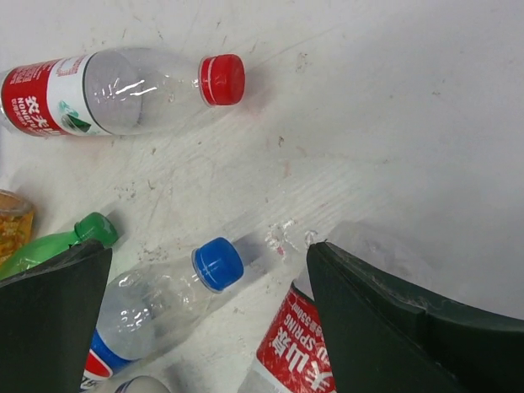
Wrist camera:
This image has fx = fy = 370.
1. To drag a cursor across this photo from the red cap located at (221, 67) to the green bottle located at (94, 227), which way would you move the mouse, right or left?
left
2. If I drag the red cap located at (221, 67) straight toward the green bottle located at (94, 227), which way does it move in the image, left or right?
left
